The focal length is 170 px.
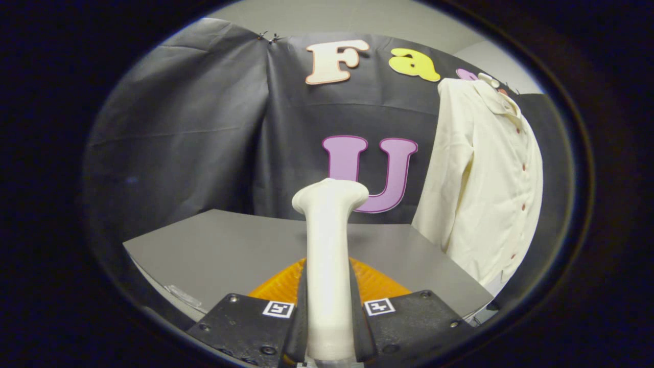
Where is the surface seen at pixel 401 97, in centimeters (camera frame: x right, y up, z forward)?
(24.9, 37.8, 46.4)

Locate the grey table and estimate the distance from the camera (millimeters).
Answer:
(225, 250), 193 millimeters

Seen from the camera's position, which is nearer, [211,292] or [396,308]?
[396,308]

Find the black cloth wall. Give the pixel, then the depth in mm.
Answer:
(204, 128), 331 mm

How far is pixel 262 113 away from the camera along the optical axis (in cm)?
47.1

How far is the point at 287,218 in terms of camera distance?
0.552 metres

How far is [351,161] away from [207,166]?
0.430m

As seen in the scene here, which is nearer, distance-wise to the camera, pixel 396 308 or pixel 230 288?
pixel 396 308

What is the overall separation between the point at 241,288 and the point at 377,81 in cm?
71.1

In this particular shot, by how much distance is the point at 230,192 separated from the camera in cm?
42.2

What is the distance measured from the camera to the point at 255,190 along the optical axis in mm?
515

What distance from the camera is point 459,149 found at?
18.6cm

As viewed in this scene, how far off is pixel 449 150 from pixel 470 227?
0.142m

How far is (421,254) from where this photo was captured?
210 millimetres

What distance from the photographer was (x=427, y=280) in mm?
146

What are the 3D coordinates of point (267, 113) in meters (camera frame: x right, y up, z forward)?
(-0.216, 0.303, 0.488)

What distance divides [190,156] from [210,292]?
389 mm

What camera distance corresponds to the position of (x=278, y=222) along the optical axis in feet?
1.119

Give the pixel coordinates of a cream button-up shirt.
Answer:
[485,179]

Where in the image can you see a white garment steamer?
[328, 255]

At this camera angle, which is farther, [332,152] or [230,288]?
[332,152]
